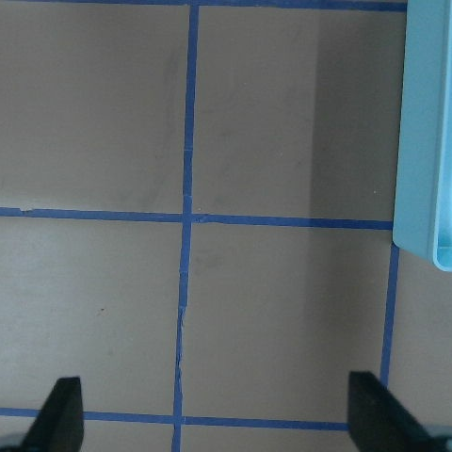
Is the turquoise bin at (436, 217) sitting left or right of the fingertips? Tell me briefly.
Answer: Going by the photo, right.
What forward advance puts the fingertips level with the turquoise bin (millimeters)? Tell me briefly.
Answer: Around 240 mm to go.
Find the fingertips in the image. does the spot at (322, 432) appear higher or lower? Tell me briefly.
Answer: The spot at (322, 432) is lower in the image.
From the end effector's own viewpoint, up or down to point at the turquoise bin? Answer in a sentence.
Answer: Shift up.
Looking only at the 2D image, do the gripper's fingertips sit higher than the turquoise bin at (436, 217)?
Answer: No.
